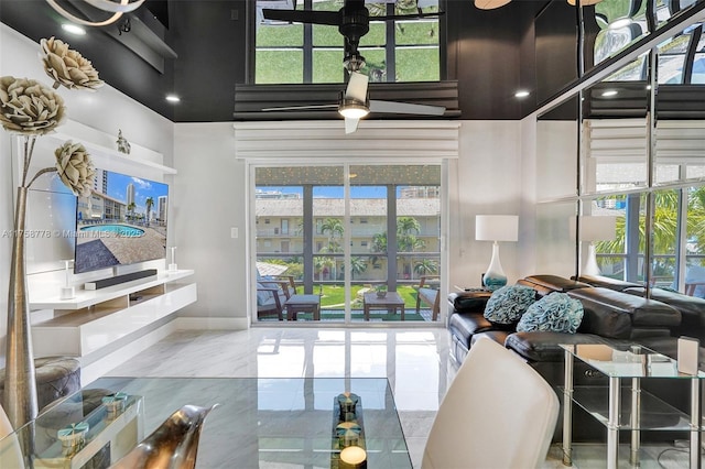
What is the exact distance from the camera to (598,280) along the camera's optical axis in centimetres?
329

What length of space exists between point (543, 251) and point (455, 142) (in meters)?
1.59

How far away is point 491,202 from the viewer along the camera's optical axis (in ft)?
15.6

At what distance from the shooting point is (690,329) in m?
2.24

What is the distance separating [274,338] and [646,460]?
3357 millimetres

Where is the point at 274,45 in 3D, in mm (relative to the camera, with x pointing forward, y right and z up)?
(4805, -952, 2317)

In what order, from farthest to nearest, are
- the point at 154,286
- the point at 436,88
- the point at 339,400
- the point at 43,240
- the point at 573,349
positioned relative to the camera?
the point at 436,88, the point at 154,286, the point at 43,240, the point at 573,349, the point at 339,400

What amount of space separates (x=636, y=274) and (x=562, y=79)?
204cm

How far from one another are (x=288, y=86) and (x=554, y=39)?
2.91 metres

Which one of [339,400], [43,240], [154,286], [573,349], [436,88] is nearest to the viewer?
[339,400]

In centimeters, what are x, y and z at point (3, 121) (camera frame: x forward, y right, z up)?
(131, -116, 38)

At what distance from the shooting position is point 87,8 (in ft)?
9.91

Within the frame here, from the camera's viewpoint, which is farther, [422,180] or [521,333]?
[422,180]

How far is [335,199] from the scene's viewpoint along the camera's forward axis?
16.0 feet

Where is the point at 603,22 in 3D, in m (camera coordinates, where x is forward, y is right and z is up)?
(3.21, 2.05, 1.74)

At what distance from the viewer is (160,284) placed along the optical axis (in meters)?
3.89

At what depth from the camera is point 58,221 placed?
2795 millimetres

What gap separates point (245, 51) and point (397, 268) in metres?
3.21

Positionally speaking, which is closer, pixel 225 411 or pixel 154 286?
pixel 225 411

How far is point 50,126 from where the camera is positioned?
1382 mm

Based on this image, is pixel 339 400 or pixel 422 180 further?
pixel 422 180

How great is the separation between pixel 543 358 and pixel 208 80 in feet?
14.8

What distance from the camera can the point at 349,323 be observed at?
4.89 metres
